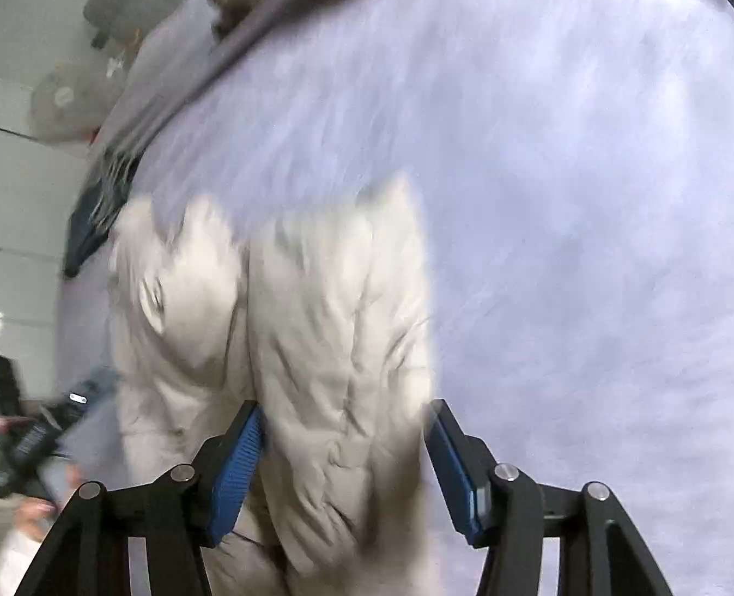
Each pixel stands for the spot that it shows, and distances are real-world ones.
The segment joining pixel (353,498) and pixel (220,181) has a length of 28.8cm.
Pixel (326,35) sits 26.7cm from the camera.
Pixel (220,181) lies at roughly 28.4cm from the camera.
Relative to the camera, pixel (353,498) is deeper than pixel (217,468) by 3.6cm.
Pixel (596,399) appears at a camera distance of 12.0cm.
Pixel (527,350) has a depth from the camera of 14.0cm.
The estimated distance from pixel (217,468) to pixel (596,399) is 14.9cm.
Straight-line distance, pixel (326,35) to pixel (527,350): 34.0cm.
